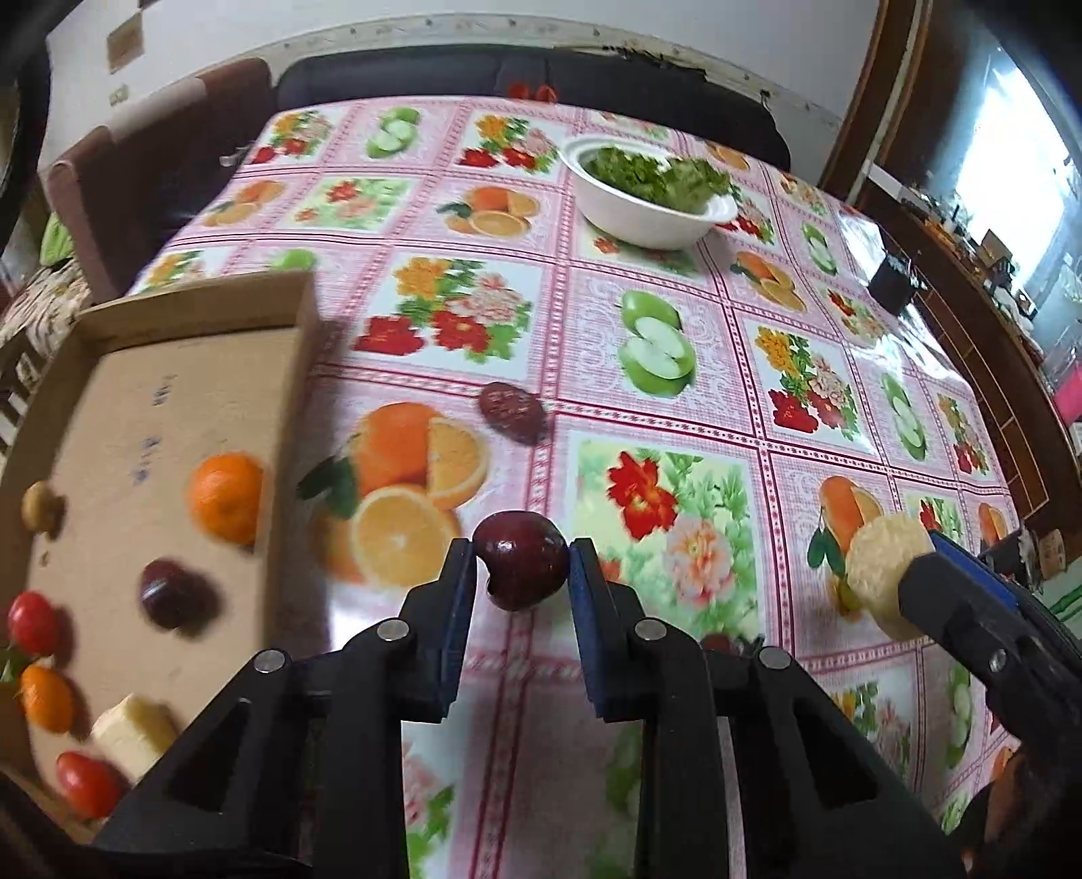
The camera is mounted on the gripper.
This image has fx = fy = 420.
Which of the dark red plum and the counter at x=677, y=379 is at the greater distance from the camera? the counter
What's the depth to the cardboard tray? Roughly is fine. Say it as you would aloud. nineteen centimetres
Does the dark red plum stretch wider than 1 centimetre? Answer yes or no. yes
